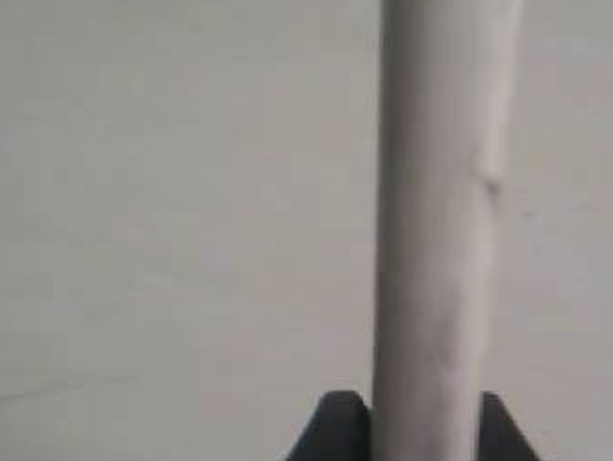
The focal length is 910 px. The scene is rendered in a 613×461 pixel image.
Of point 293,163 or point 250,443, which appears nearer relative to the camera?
point 250,443

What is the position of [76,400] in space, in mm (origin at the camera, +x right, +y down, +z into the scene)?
(-77, 57, 321)

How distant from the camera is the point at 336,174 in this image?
371 millimetres

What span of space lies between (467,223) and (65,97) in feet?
1.269

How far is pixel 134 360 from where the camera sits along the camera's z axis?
32.8cm

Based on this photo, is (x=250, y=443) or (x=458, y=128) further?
(x=250, y=443)

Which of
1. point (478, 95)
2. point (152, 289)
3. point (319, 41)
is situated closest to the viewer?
point (478, 95)

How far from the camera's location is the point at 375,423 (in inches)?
3.44

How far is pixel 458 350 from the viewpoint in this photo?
81 mm

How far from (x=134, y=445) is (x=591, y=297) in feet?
0.523

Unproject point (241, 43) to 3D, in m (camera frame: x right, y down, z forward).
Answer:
(-0.031, -0.090, 0.442)

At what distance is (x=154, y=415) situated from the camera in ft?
1.019

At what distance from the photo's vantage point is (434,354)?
0.264 ft

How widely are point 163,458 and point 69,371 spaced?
5.4cm

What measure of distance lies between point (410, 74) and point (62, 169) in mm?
351

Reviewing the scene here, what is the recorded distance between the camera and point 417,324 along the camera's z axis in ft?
0.261

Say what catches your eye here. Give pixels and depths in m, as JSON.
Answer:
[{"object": "paint brush", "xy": [443, 169], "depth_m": 0.073}]

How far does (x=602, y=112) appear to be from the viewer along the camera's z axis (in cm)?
36.7
